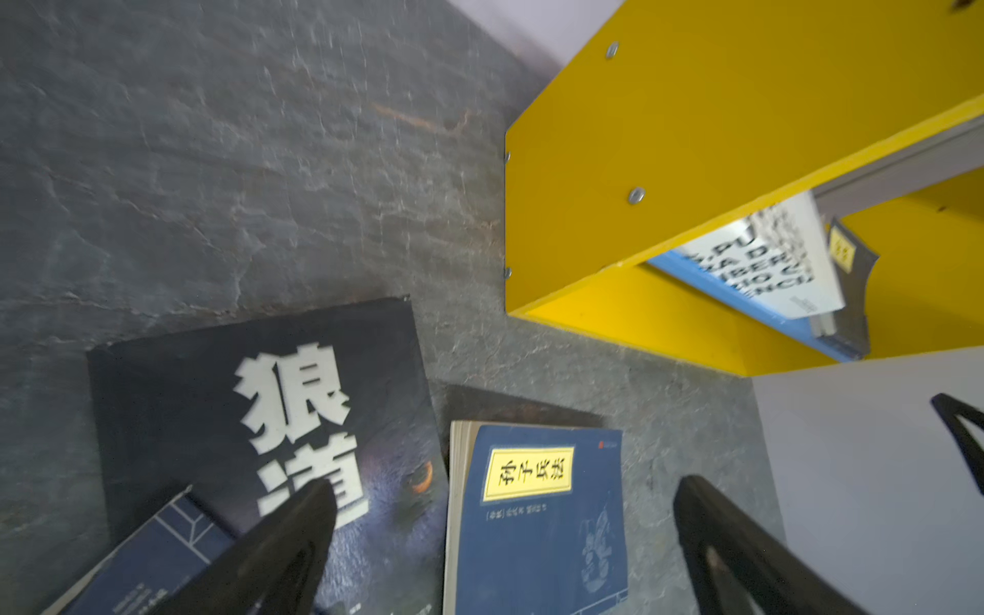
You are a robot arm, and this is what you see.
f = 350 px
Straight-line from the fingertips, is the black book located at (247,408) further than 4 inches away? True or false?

True

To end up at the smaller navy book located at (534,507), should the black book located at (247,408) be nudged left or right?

right

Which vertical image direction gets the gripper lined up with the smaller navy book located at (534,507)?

down

